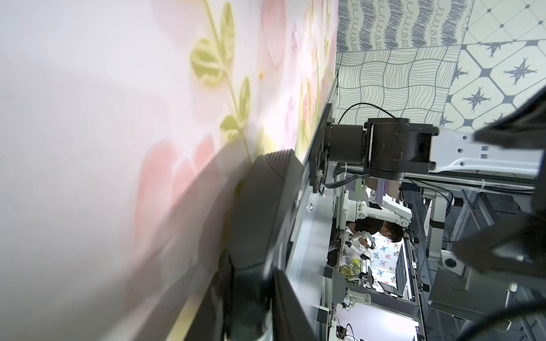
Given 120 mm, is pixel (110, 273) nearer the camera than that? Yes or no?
Yes.
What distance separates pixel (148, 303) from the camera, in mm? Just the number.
78
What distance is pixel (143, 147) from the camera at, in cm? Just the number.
6.6
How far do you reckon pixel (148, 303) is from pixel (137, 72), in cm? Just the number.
7.0
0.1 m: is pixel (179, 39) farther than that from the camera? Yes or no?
No.
